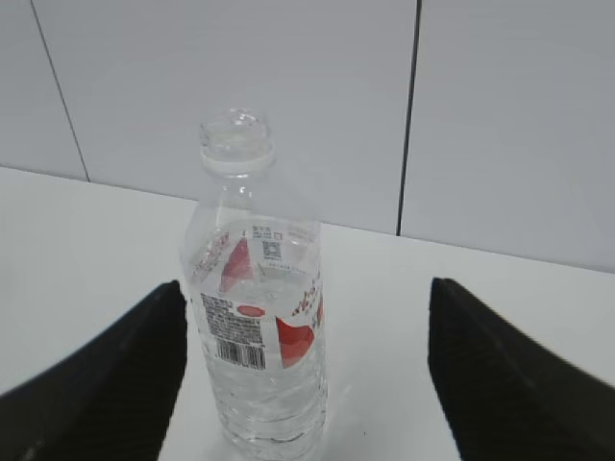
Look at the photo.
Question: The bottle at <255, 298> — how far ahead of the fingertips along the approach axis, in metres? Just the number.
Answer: 0.080

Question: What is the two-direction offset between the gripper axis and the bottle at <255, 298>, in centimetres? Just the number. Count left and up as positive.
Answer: [+2.1, -5.1]

